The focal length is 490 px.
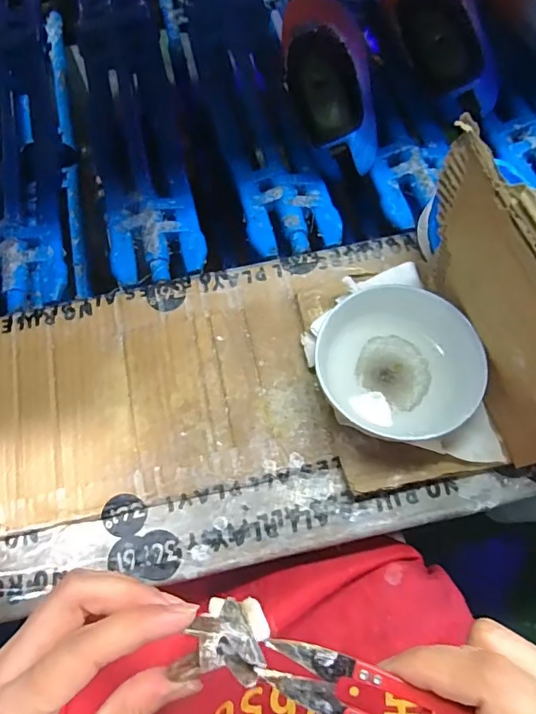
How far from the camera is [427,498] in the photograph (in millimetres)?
368

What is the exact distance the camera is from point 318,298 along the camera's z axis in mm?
410

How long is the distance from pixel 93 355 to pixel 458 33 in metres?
0.478

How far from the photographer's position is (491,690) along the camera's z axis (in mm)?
169

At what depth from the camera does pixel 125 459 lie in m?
0.368

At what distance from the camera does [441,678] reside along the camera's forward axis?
0.181m

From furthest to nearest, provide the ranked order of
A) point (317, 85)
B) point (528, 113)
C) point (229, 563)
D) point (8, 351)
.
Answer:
point (528, 113) → point (317, 85) → point (8, 351) → point (229, 563)

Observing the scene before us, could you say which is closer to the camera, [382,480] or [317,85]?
[382,480]

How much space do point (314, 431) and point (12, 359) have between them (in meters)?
0.255

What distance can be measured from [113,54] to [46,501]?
19.32 inches

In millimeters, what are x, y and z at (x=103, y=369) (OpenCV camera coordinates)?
(-135, 10, 392)

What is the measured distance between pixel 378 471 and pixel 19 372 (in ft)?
0.970

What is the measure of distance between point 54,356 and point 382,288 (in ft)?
0.879

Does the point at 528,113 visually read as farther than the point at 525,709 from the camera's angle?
Yes

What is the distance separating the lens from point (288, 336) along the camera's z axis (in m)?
0.405

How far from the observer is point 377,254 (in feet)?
1.422

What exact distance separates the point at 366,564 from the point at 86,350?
28.0 cm

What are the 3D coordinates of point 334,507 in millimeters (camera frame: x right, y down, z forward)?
(49, 111, 363)

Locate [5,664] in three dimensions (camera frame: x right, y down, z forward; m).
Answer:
(-0.108, 0.126, 0.196)

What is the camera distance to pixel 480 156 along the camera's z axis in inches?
10.04

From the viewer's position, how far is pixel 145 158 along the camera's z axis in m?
0.524

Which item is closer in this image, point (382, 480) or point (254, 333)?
point (382, 480)

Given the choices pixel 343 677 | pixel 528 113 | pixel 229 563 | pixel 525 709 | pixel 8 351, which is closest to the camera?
pixel 525 709
